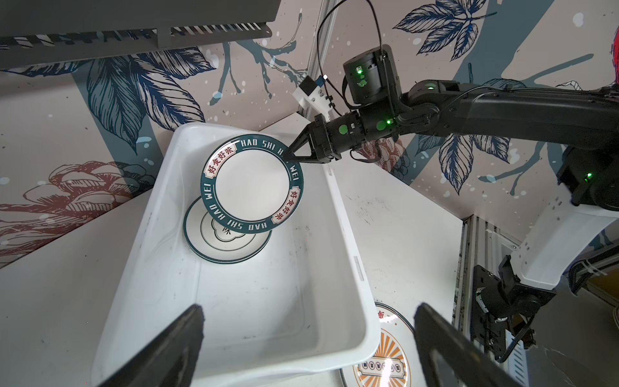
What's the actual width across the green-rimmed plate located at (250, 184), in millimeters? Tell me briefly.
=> 161 millimeters wide.
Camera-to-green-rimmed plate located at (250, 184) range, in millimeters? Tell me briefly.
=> About 414 millimeters from the camera.
